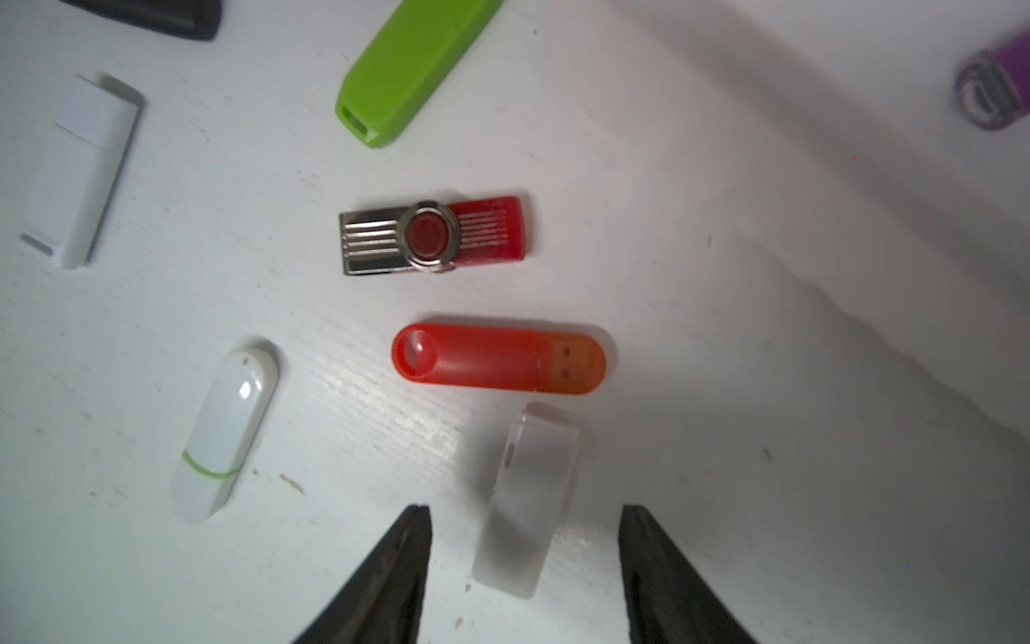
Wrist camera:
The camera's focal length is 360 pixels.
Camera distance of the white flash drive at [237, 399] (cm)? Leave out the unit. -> 11.2
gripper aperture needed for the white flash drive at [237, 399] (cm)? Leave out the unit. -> 1.7
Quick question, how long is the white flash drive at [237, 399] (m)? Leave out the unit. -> 0.058
